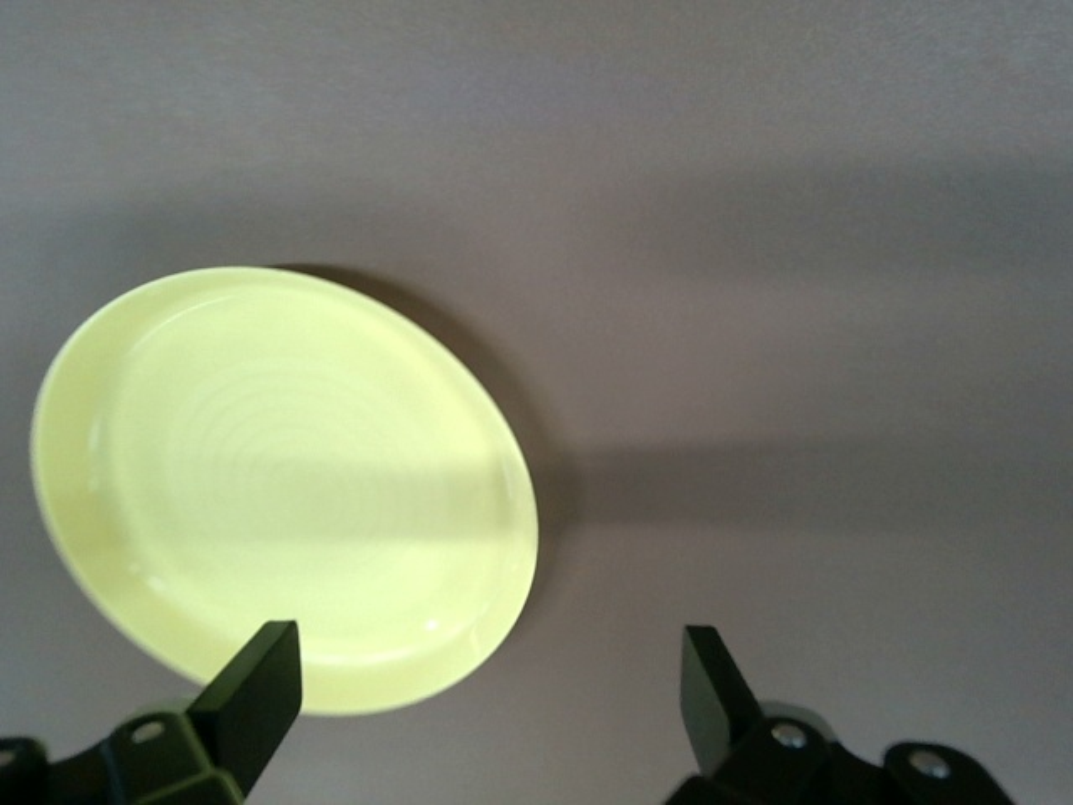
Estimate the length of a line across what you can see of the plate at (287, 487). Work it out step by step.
Actual size ≈ 18.5 cm
Edge pixels: (31, 418), (536, 558)
Size in the image = sqrt((536 - 31)^2 + (558 - 418)^2) = 524 px
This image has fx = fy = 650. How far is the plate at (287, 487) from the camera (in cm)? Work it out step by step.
Distance = focal length * actual size / size in the image = 650 * 18.5 / 524 = 22.9 cm
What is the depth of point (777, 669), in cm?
25.9
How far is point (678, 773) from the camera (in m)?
0.285
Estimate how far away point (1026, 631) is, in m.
0.243
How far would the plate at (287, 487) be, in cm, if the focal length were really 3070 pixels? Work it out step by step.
Distance = focal length * actual size / size in the image = 3070 * 18.5 / 524 = 108.4 cm
